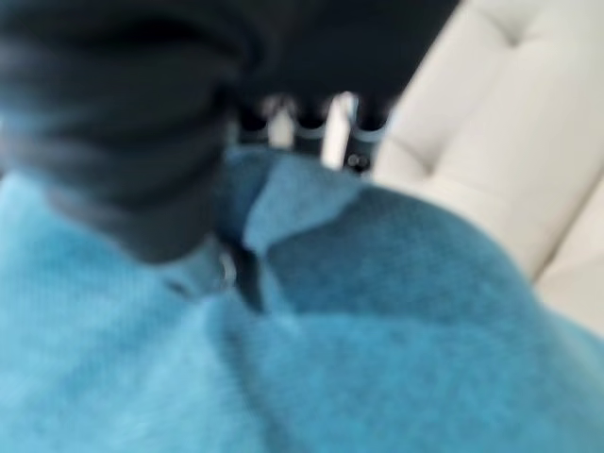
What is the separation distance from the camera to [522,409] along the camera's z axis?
79 mm

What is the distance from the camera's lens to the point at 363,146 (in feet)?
0.37

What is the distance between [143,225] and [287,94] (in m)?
0.04

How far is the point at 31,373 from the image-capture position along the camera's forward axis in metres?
0.10

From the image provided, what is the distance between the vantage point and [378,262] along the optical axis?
0.09 meters

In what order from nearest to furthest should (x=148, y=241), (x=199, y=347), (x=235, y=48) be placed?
(x=235, y=48) < (x=148, y=241) < (x=199, y=347)

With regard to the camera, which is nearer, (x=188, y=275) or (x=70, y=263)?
(x=188, y=275)

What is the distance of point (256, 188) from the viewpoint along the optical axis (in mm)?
101

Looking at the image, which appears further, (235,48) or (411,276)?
(411,276)

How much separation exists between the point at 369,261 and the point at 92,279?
0.310ft

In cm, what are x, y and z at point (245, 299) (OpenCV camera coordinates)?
(-1.4, 1.9, 9.7)

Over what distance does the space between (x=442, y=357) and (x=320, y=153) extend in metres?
0.09

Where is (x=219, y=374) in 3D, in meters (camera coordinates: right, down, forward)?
(-0.020, 0.039, 0.087)

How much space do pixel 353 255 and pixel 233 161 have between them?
0.168ft

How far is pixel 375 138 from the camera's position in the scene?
110 millimetres

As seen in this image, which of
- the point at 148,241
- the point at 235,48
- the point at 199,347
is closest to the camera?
the point at 235,48

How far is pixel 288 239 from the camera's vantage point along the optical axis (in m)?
0.10

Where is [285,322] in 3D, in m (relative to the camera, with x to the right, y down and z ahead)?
(-0.001, 0.025, 0.092)

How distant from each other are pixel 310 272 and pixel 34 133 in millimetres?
71

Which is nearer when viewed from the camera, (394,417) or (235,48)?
(235,48)

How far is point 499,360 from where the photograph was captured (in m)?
0.08

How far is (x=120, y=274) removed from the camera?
0.345 ft

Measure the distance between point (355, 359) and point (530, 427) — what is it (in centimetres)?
4.8
